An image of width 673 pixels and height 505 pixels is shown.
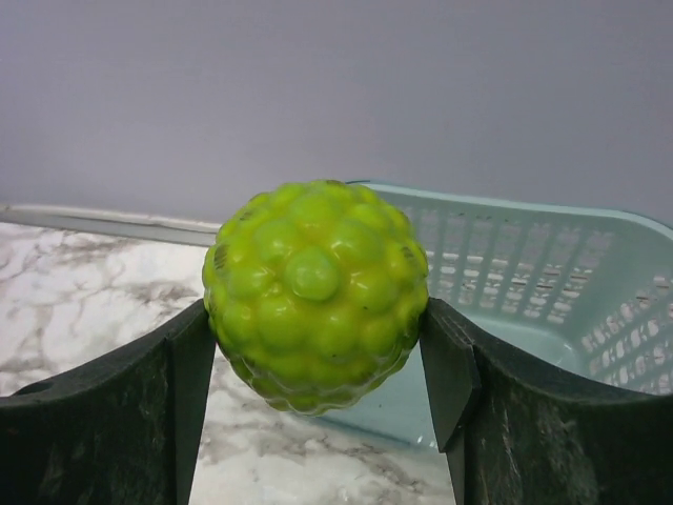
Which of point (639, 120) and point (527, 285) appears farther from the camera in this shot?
point (527, 285)

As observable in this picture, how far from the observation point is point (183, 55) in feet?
1.19

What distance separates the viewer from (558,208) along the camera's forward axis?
31.2 cm

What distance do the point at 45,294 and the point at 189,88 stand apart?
0.36m

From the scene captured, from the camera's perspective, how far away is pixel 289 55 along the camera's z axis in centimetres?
34.2

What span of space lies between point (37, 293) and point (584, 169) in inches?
26.01

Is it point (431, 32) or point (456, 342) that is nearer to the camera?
point (456, 342)

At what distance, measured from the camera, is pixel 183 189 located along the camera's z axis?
21.22 inches

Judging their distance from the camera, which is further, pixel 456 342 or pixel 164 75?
pixel 164 75

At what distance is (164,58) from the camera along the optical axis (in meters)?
0.37

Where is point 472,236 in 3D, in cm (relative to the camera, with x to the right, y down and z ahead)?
(11.6, -1.6, 35.7)

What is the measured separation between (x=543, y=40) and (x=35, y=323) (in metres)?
0.62

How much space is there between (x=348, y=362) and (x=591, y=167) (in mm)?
351

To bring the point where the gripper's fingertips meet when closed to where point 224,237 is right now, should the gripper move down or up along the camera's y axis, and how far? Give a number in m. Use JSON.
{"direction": "up", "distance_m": 0.024}

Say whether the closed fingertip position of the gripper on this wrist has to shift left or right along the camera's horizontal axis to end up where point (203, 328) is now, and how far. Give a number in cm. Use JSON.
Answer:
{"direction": "left", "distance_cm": 3.5}

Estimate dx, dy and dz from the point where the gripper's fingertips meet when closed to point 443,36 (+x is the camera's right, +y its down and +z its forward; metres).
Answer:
(0.083, -0.178, 0.151)

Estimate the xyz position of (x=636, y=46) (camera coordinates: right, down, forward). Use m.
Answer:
(0.202, -0.140, 0.277)

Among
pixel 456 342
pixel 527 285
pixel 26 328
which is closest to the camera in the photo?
pixel 456 342

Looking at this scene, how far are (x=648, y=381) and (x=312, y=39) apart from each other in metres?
0.36

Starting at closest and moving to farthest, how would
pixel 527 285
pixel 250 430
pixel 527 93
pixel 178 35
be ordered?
pixel 527 93
pixel 178 35
pixel 527 285
pixel 250 430

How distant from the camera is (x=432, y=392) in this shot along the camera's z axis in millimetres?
130

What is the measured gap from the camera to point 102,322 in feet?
1.66

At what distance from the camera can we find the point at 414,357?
0.43 m

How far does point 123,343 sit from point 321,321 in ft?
1.50

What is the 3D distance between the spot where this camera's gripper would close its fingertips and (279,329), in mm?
40

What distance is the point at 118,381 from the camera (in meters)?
0.08

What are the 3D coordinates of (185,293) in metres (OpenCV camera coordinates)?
(-0.191, 0.048, 0.517)
